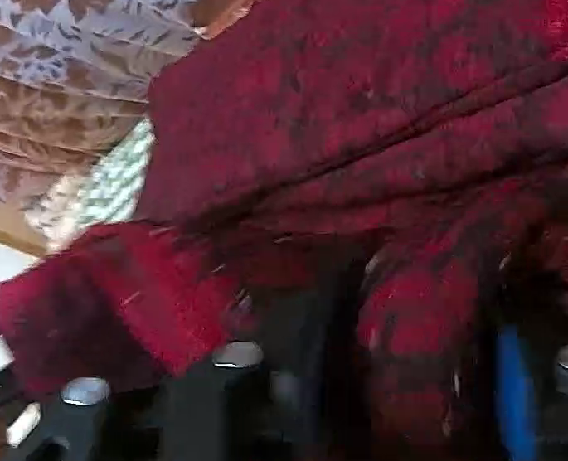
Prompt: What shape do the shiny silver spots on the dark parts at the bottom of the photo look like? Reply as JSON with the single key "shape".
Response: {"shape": "oval"}

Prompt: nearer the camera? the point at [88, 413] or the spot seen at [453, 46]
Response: The point at [88, 413].

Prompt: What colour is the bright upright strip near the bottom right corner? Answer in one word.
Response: Blue

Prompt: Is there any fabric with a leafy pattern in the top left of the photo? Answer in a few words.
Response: Yes, there is.

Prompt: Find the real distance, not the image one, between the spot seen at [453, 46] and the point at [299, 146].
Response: Around 0.089 meters.

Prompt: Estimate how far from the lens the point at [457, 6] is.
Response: Around 0.177 meters.

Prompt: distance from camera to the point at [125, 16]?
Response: Around 0.518 meters.

